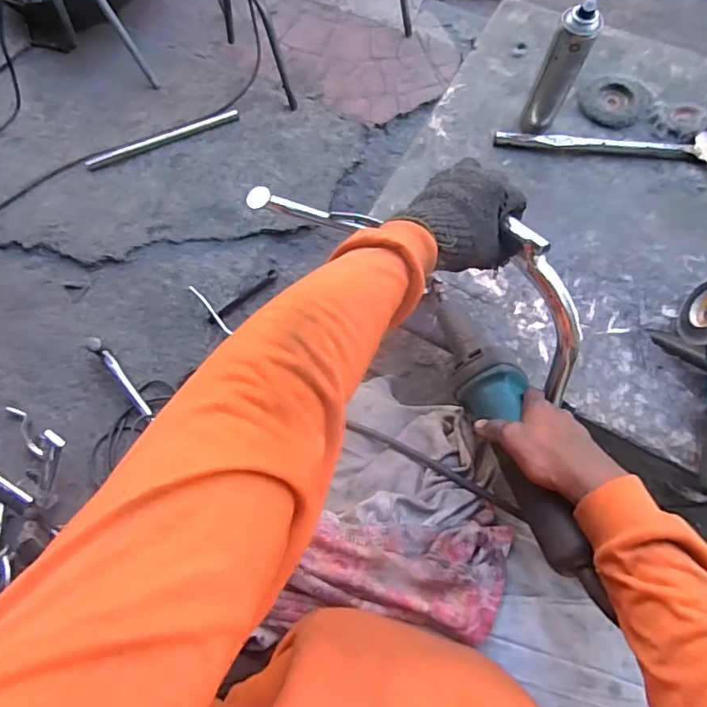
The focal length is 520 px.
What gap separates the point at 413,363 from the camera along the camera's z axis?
1142mm

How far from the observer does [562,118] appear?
0.813m

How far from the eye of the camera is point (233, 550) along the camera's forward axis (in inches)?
9.76

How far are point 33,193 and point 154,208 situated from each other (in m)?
0.306

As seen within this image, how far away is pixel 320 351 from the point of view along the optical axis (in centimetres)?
33.8

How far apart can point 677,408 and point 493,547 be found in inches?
14.09

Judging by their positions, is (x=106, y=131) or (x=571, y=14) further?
(x=106, y=131)

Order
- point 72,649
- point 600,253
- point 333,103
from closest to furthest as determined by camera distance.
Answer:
point 72,649
point 600,253
point 333,103

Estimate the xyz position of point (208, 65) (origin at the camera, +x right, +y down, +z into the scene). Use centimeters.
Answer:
(-39.8, -78.7, 132.2)

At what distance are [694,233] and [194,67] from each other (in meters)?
1.234

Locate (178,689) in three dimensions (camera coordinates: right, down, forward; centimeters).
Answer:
(-6.5, 12.1, 20.4)

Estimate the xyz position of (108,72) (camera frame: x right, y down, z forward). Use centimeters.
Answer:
(-66.5, -76.3, 130.3)

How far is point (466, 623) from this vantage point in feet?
1.573

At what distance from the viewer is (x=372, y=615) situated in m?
0.471

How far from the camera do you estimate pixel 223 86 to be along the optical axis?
132.2 cm

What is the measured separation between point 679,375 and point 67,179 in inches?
51.37

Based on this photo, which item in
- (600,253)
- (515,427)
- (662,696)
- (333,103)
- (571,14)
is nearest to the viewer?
(662,696)

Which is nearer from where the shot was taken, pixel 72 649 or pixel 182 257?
pixel 72 649

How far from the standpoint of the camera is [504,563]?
529mm

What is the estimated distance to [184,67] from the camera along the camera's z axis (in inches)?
51.88

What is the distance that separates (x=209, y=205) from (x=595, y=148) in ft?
2.738

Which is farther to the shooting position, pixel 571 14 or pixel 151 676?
pixel 571 14

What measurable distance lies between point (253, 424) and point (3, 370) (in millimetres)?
1051
